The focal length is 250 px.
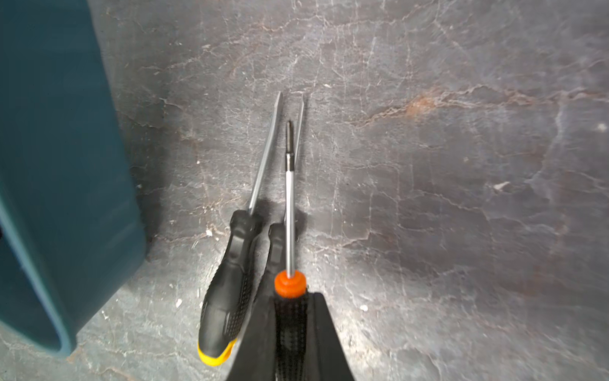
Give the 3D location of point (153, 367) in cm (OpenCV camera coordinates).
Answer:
(-11.4, 12.3, 19.2)

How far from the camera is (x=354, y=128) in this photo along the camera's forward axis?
0.504ft

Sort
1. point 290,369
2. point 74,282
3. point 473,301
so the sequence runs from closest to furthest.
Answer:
1. point 290,369
2. point 74,282
3. point 473,301

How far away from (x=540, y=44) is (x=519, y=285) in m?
0.11

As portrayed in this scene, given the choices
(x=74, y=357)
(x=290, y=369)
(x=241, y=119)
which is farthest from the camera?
(x=74, y=357)

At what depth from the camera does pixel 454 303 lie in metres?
0.14

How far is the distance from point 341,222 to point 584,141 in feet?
0.40

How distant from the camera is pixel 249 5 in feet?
0.56

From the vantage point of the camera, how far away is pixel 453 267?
14.2 centimetres

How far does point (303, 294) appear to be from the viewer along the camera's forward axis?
3.54 inches

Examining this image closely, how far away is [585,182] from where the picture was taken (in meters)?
0.13

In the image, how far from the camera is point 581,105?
0.422 feet

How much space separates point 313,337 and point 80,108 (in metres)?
0.13

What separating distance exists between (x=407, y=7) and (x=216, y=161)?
151 millimetres

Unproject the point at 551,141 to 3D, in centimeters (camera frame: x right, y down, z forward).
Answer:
(12.1, -2.3, 13.2)

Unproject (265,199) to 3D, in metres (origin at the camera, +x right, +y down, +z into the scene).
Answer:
(-0.026, 0.005, 0.167)

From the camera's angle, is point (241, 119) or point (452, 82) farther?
point (241, 119)

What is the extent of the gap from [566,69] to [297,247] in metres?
0.16

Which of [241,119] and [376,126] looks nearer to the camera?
[376,126]

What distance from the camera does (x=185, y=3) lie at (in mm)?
183

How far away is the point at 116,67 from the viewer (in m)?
0.20

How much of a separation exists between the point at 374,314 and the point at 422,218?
0.189 feet

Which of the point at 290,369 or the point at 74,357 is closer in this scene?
the point at 290,369
